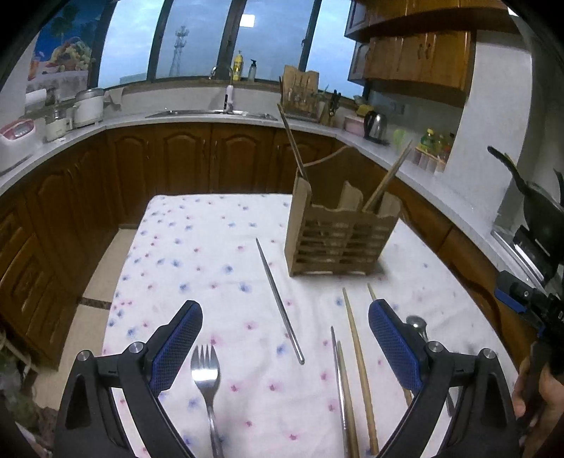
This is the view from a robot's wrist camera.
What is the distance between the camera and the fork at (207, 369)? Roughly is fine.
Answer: 19 cm
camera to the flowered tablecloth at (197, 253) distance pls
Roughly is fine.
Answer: 33 cm
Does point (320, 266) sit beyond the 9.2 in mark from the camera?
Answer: yes
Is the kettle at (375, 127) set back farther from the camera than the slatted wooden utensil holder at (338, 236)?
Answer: yes
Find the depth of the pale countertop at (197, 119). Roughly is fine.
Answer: 96 cm
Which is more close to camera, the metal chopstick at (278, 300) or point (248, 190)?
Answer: the metal chopstick at (278, 300)
